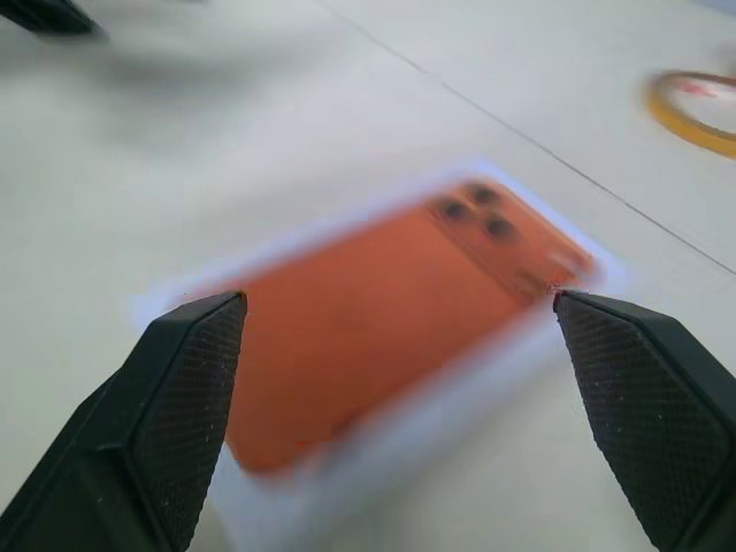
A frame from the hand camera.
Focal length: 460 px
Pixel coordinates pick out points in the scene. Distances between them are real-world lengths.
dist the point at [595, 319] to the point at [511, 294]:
0.112 m
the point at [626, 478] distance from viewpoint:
0.077 m
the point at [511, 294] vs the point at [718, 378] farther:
the point at [511, 294]
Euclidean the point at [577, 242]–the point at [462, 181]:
0.072 m
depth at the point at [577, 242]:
0.238 m
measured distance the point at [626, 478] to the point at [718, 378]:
0.025 m
